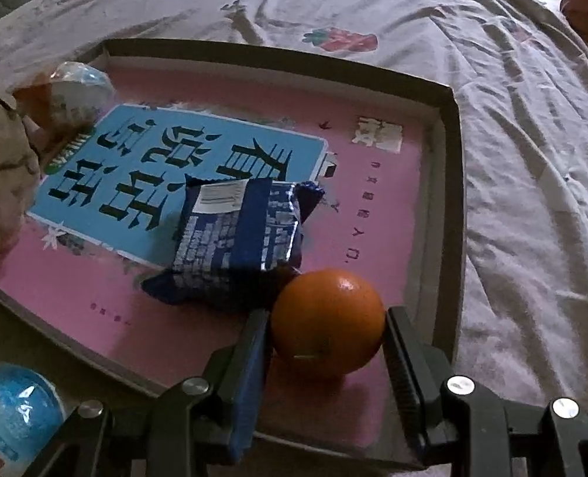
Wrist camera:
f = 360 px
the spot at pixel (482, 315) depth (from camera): 14.5 cm
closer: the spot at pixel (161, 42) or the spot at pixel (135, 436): the spot at pixel (135, 436)
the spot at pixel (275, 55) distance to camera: 23.7 cm
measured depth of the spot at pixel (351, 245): 16.5 cm
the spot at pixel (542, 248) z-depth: 16.6 cm
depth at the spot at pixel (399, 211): 17.7 cm
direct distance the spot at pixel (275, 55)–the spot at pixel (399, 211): 15.0 cm
